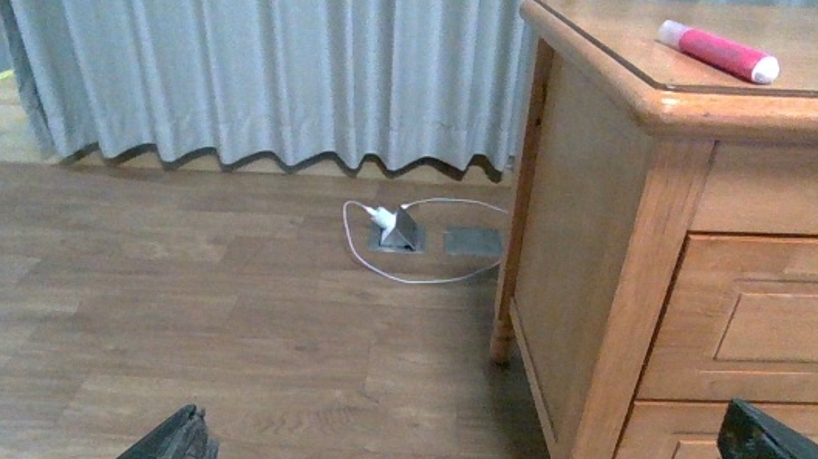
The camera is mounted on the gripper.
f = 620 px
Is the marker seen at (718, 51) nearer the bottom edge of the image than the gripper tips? no
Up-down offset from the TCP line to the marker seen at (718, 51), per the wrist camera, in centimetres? up by 1.2
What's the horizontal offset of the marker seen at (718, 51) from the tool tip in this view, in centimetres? right by 20.0
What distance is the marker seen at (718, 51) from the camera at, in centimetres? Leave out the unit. 40.1
